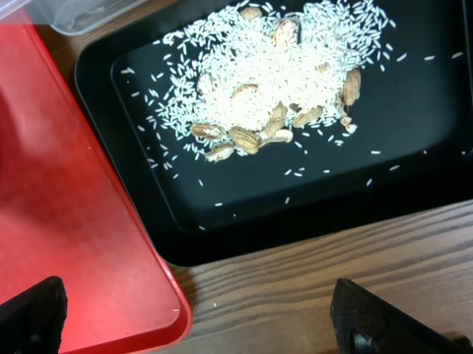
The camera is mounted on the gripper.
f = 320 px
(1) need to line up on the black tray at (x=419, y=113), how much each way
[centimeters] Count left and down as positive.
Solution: [-16.3, -1.6]
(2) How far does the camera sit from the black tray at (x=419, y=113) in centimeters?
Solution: 23.5
